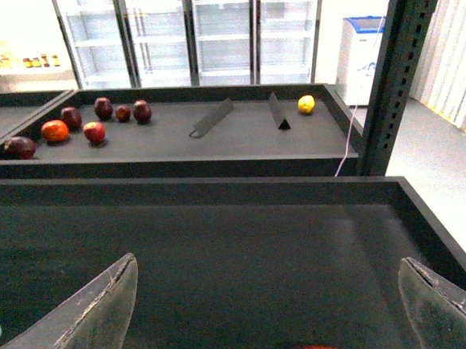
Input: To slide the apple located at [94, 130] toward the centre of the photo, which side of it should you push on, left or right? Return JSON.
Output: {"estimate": "left"}
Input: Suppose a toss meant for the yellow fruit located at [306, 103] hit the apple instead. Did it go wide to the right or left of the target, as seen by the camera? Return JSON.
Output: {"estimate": "left"}
